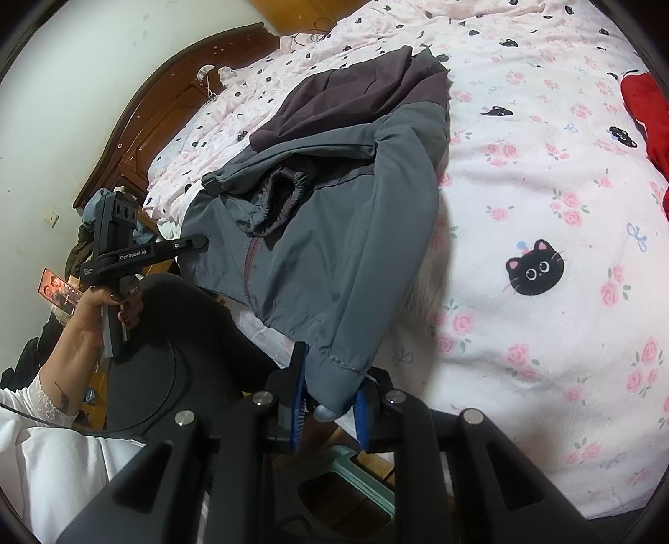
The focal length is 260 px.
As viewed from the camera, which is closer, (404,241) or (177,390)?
(404,241)

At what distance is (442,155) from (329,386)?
0.165m

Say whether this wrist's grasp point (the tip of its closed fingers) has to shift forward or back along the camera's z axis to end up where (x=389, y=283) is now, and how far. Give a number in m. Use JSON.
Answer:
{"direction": "back", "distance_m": 0.036}

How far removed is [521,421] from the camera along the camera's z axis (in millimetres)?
90

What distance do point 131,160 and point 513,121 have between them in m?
1.606

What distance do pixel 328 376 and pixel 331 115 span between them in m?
0.198

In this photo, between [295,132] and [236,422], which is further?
[295,132]

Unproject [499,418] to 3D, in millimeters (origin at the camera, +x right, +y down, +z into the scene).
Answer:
(92, 73, 100)

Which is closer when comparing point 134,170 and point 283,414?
point 283,414

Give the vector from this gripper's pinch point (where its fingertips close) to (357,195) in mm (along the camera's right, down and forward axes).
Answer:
(20, -94, 35)

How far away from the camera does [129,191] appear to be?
108.2cm

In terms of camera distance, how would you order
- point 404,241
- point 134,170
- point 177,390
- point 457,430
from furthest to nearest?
point 134,170 → point 177,390 → point 404,241 → point 457,430

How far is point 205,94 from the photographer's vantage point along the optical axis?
3.707 ft

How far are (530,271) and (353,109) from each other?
18.1cm

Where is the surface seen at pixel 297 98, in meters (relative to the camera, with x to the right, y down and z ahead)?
(-0.037, -0.240, 0.273)

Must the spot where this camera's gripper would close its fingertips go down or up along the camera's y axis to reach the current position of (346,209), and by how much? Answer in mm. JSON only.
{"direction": "up", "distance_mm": 85}

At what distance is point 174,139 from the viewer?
99.2 centimetres

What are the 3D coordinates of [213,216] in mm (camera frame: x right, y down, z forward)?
(-130, -76, 271)

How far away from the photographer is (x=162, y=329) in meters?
0.295

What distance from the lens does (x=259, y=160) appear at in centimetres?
18.8

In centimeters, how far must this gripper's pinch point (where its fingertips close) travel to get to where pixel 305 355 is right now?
2.7

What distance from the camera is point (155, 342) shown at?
10.98 inches

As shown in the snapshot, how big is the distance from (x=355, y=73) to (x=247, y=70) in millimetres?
1342

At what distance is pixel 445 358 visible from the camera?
0.129 meters

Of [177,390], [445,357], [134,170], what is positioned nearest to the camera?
[445,357]

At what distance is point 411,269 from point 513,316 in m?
0.064

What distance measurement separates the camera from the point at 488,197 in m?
0.127
